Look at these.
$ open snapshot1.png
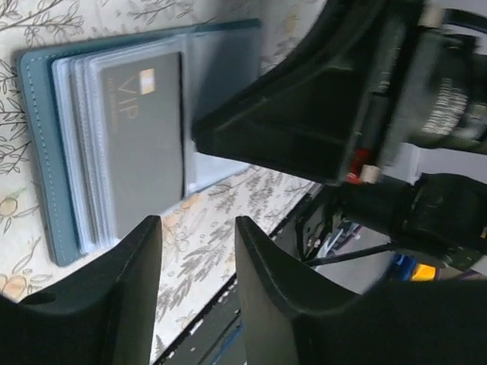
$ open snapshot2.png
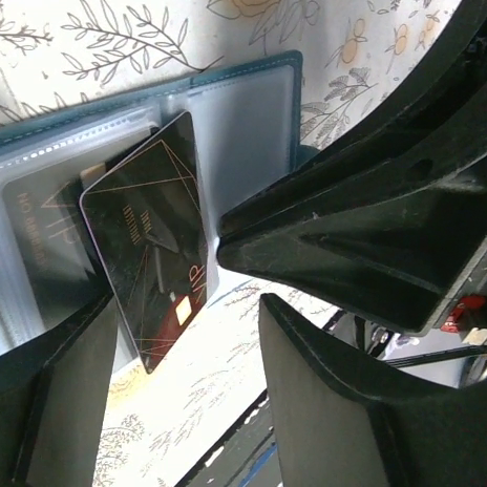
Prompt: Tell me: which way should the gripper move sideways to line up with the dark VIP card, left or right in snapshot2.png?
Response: left

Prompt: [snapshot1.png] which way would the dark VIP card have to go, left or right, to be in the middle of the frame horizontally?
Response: right

